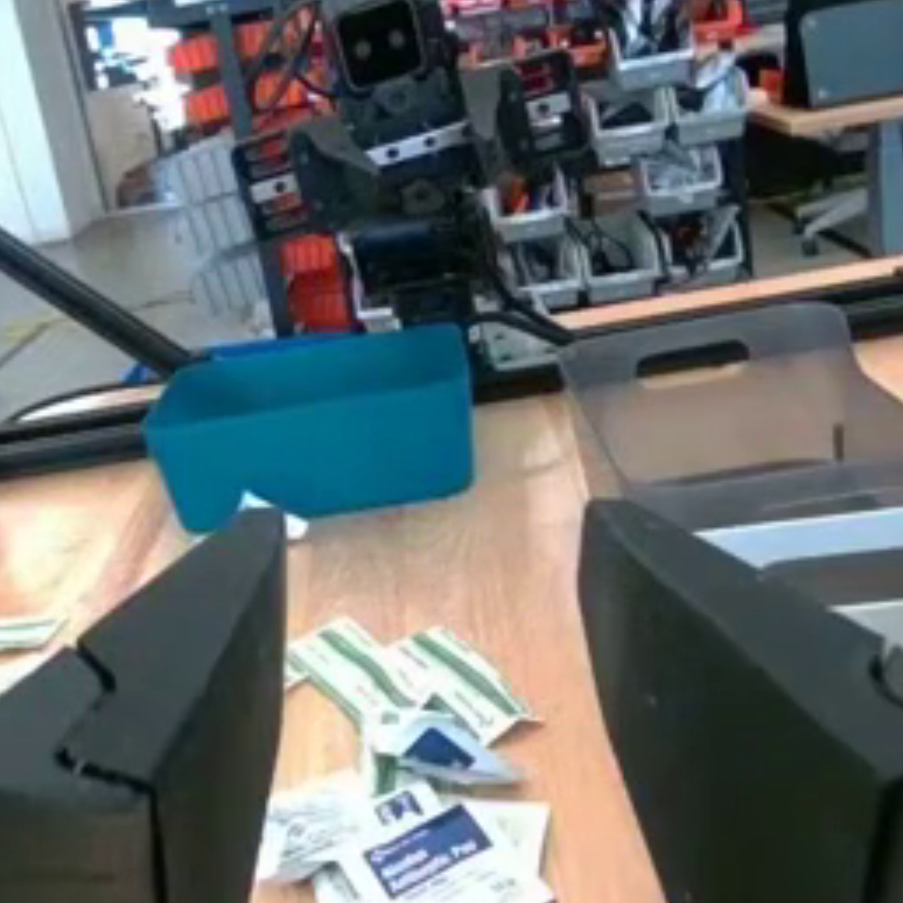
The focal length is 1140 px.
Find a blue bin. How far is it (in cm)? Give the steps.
Pixel: (327, 428)
Edges: (154, 455), (469, 405)
Apparent size = sqrt((469 - 154)^2 + (455 - 405)^2) = 319 px
Actual size: about 17.3 cm
Depth = focal length * actual size / apparent size = 1140 * 17.3 / 319 = 61.8 cm
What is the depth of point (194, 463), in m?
0.622
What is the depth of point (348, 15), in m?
0.581
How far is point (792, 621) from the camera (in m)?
0.078
